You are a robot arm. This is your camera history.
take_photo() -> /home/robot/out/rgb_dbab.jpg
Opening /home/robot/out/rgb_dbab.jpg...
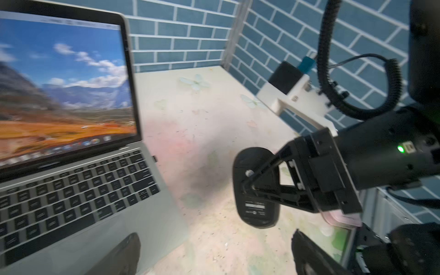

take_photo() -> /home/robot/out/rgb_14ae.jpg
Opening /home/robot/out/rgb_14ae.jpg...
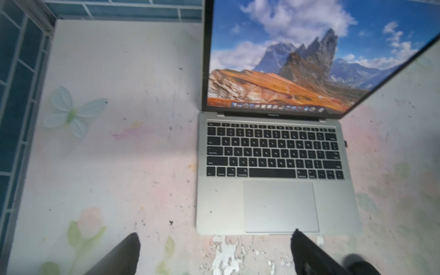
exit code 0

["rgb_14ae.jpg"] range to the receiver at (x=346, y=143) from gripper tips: 379 millimetres
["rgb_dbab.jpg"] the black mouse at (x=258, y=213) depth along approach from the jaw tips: 71 millimetres
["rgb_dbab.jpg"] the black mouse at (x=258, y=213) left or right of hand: Right
